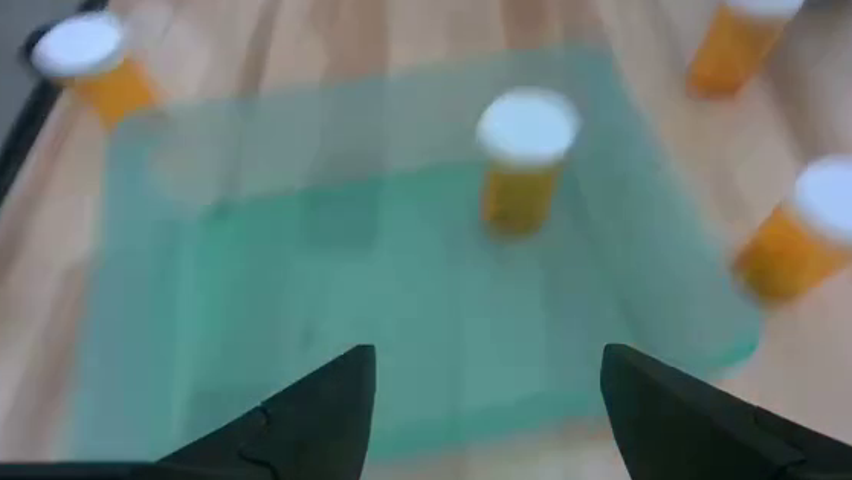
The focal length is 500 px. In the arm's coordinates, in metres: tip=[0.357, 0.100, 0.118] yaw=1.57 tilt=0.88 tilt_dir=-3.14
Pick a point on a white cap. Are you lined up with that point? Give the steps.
White cap: pixel (527, 127)
Going straight down, the gripper lands at: (469, 465)
Error right in the picture ≈ 0.028 m
Error up in the picture ≈ 0.140 m
Picture right, in the arm's axes = (cos(yaw), sin(yaw)) = (cos(1.57), sin(1.57)) = (0.001, 1.000)
Picture up, in the arm's axes = (-sin(yaw), cos(yaw)) = (-1.000, 0.001)
Move = error right × picture right + error up × picture up = 0.028 × (0.001, 1.000) + 0.140 × (-1.000, 0.001) = (-0.140, 0.028) m
Target = tip + move = (0.357, 0.100) + (-0.140, 0.028) = (0.217, 0.128) m
Length of the move = √((-0.140)² + 0.028²) = 0.143 m
Lined up (within 0.02 m)? 0.143 ≥ 0.02, so no
